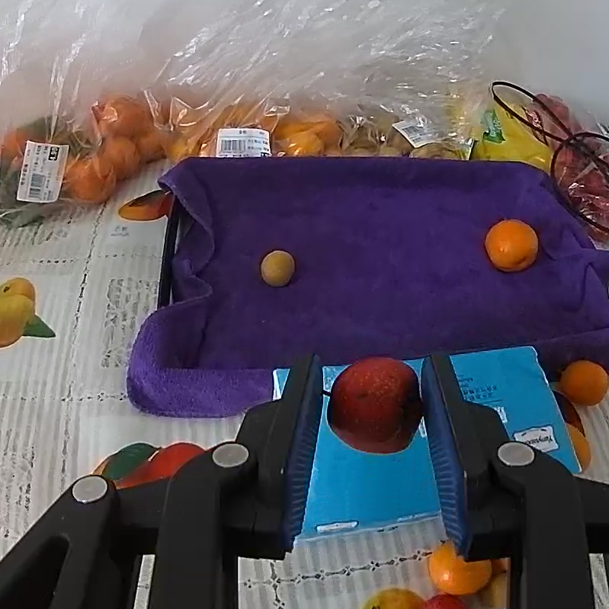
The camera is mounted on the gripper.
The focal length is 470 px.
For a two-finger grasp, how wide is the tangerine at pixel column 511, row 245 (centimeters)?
Approximately 4.4cm.
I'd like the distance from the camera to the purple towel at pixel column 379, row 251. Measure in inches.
Its depth is about 14.9in.
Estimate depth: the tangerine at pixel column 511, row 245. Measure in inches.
14.3in or so.
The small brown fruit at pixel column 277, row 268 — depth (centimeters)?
About 32.5cm.
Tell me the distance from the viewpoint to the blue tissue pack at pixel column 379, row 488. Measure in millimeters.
It's 195mm away.
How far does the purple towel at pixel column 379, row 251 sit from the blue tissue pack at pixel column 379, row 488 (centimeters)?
They're about 21.1cm apart.
